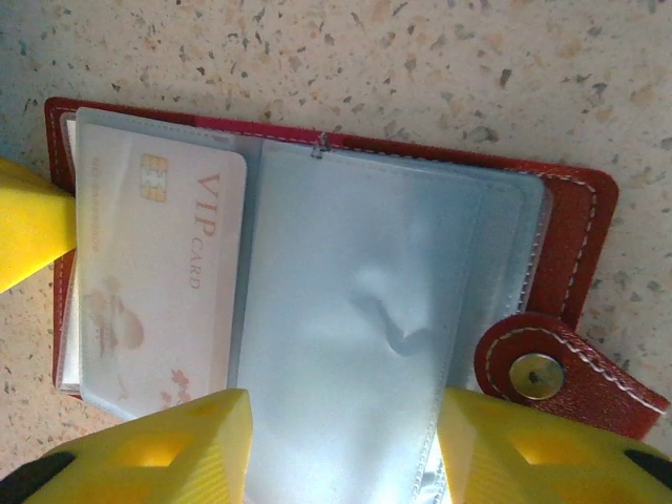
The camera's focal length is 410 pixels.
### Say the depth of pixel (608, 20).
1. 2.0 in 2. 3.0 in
2.

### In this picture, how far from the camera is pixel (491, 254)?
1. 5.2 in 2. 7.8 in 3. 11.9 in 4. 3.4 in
4.

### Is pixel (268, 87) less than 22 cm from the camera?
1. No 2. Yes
2.

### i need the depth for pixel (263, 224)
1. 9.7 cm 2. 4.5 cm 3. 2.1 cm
1.

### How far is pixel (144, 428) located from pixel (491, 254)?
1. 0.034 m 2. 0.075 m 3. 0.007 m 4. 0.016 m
2.

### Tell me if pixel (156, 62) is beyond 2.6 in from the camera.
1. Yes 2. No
1.

